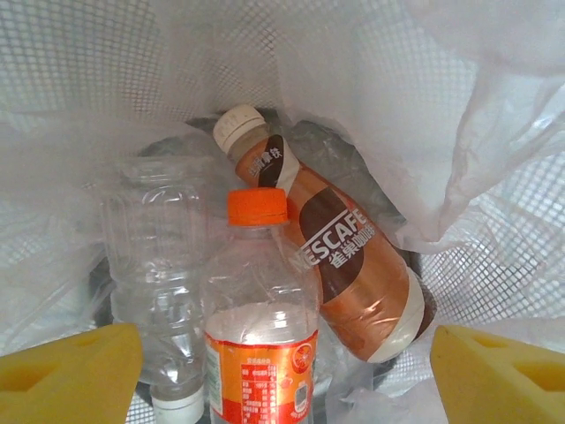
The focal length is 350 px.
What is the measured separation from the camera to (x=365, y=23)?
0.780ft

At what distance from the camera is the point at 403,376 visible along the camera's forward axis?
230 mm

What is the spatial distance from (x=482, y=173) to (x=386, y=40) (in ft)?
0.365

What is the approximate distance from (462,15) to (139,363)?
279mm

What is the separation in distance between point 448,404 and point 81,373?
0.280 feet

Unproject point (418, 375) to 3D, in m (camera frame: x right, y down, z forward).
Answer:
(0.091, 0.108, 0.230)

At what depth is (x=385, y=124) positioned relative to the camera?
238 millimetres

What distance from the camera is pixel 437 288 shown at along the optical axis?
0.776ft

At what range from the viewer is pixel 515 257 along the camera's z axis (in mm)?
234

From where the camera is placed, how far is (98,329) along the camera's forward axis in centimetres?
8.5

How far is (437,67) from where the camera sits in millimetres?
237

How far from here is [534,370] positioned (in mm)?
70

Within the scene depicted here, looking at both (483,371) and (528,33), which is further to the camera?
(528,33)

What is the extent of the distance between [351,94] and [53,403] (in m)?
0.229

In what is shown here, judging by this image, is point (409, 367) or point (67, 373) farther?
point (409, 367)

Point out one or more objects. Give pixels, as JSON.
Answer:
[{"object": "clear bottle", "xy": [154, 239]}, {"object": "brown Nescafe bottle", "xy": [344, 266]}]

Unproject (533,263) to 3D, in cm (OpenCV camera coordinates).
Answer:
(17.0, 3.3, 23.3)
